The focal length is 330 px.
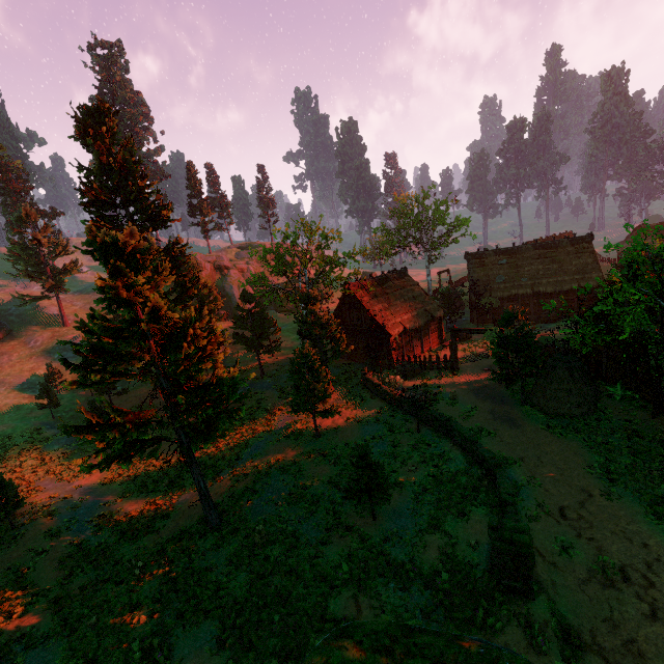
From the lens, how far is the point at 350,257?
29.2m

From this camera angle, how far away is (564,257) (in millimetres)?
35469

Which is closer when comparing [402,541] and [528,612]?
[528,612]

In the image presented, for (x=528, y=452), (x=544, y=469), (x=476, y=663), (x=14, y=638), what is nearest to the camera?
(x=476, y=663)

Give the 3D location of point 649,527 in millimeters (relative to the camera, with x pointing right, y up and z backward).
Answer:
(11329, -6968, -11828)

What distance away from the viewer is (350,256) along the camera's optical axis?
96.2 ft

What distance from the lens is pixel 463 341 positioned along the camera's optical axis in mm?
33312

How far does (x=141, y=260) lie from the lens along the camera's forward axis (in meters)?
13.3

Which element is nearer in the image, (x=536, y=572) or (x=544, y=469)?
(x=536, y=572)

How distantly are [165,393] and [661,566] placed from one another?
18.6 metres

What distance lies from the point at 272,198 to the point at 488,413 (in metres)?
67.6

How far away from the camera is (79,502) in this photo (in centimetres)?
2016

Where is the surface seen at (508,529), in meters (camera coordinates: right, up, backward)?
(5.58, -6.24, -10.48)

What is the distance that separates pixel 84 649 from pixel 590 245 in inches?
1852

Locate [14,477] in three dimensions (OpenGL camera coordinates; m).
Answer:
(-22.48, -10.30, -23.47)

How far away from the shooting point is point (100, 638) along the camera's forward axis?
35.7 ft

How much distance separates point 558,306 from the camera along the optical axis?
35344mm

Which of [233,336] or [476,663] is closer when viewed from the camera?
[476,663]

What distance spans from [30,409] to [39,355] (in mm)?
12707

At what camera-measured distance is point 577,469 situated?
15.2m

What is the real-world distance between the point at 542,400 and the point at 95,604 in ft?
76.8

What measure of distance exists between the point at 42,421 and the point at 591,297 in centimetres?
5474

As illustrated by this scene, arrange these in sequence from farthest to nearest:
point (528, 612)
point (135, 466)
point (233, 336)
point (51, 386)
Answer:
1. point (51, 386)
2. point (233, 336)
3. point (135, 466)
4. point (528, 612)
